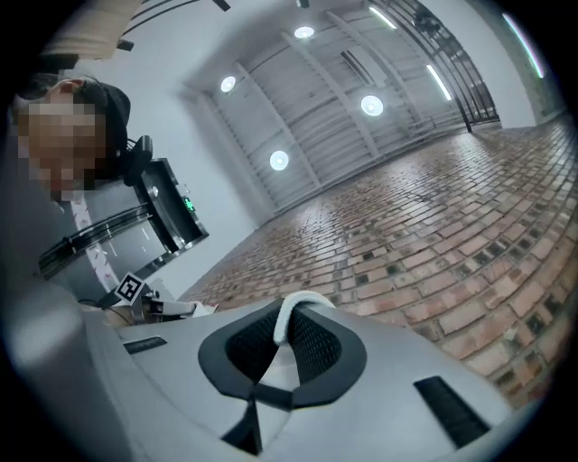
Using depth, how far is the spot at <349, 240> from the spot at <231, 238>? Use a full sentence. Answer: The segment joining the spot at <349, 240> and the spot at <231, 238> has a length of 292 centimetres.
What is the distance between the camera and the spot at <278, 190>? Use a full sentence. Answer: The spot at <278, 190> appears at a camera distance of 454 centimetres.
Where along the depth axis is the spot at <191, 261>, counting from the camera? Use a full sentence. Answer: The camera sees the spot at <191, 261> at a depth of 212 centimetres.
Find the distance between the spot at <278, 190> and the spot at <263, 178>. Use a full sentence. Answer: A string stretched from the spot at <278, 190> to the spot at <263, 178> would measure 72 centimetres.
